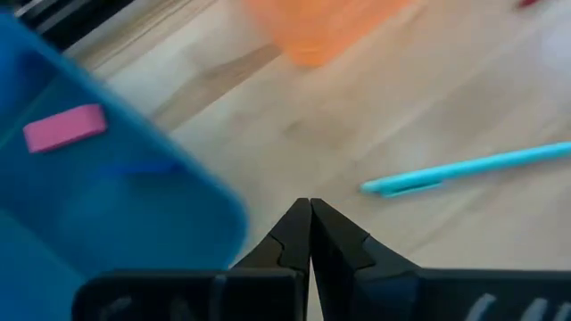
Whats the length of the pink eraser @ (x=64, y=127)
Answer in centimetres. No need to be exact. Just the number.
5
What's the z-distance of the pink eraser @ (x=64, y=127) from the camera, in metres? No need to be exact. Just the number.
0.18
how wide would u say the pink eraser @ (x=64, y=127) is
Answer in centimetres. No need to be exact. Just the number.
2
